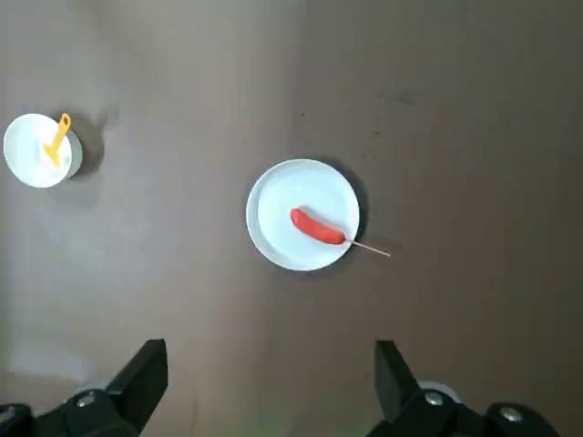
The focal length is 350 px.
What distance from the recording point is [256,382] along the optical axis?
2.145 ft

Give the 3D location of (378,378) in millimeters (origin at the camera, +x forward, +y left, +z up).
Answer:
(132, -32, -60)

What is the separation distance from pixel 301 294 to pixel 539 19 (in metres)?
0.553

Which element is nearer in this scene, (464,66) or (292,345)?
(464,66)

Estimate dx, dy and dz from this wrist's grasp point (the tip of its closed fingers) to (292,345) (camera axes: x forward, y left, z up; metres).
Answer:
(0.478, -0.009, -0.172)

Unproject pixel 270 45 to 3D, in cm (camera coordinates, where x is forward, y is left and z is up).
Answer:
(55.1, 3.6, 27.3)

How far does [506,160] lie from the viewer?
1.792ft

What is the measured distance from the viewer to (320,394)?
0.645 metres

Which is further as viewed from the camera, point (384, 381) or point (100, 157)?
point (100, 157)

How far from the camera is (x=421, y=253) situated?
0.584 meters

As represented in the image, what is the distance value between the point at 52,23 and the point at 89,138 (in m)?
0.192

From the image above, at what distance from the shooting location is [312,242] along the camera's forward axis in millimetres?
595

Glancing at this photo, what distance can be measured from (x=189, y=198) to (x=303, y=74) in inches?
11.04

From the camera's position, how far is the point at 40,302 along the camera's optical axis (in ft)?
2.196

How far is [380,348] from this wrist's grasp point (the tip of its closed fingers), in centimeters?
4.8

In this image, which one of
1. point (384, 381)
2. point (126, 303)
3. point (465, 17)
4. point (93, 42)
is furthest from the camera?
point (126, 303)

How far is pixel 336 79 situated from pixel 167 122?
0.940ft

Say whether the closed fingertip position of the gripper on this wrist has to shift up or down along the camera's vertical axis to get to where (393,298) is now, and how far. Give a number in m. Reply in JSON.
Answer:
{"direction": "down", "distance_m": 0.079}

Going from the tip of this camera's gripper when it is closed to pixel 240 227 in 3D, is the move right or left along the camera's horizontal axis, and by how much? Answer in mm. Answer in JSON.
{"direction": "left", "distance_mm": 80}

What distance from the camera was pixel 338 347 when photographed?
2.055ft

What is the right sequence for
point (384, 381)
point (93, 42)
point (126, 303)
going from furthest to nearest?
point (126, 303)
point (93, 42)
point (384, 381)

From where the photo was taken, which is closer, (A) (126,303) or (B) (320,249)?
(B) (320,249)

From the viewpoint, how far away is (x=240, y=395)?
0.661 m

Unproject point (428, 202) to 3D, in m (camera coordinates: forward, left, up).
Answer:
(0.569, -0.220, 0.028)

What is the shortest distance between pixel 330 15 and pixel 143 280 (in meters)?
0.547

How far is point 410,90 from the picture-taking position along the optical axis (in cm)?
54.3

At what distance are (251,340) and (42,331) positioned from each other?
0.414 m
